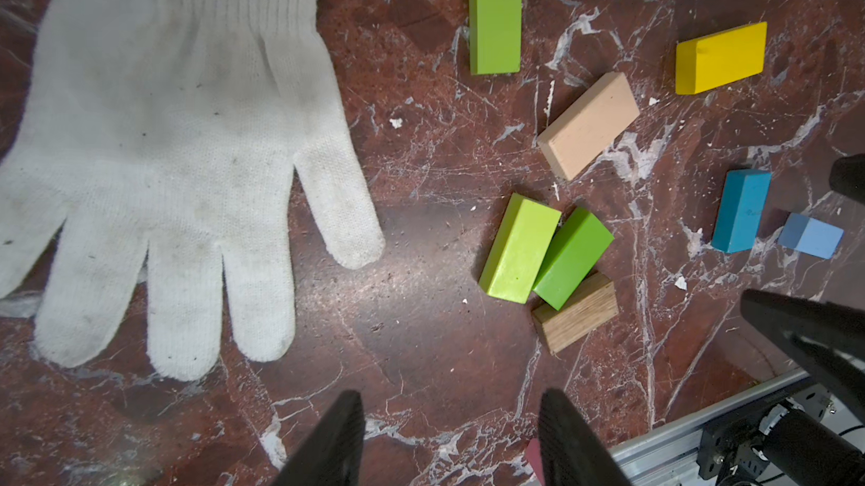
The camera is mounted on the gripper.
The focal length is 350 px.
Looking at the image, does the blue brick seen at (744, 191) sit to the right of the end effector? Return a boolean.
True
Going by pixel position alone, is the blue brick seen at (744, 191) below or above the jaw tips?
In the photo, the blue brick seen at (744, 191) is above the jaw tips.
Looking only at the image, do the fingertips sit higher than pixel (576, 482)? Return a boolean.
True.
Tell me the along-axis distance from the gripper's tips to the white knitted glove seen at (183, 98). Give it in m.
The remaining forward travel before the fingers are even with the white knitted glove seen at (183, 98) is 0.089 meters.
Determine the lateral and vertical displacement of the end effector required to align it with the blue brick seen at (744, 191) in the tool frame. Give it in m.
The in-plane displacement from the gripper axis to the blue brick seen at (744, 191) amounts to 0.223 meters right and 0.021 meters down.
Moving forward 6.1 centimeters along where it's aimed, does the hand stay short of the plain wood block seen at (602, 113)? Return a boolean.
True
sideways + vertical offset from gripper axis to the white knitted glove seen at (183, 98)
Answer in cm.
The alignment correction needed for the white knitted glove seen at (183, 98) in the tool frame is 11.2 centimeters left and 6.0 centimeters up.
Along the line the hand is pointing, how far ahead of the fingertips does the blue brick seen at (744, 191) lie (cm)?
Along where the gripper points, the separation between its tips and the blue brick seen at (744, 191) is 18.1 centimeters.
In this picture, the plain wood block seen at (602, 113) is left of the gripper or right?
The side of the gripper that the plain wood block seen at (602, 113) is on is the right.
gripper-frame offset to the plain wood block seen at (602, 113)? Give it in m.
Using the gripper's own axes, the move from the fingertips to the plain wood block seen at (602, 113) is 0.088 meters right, 0.042 meters up and 0.145 meters forward.
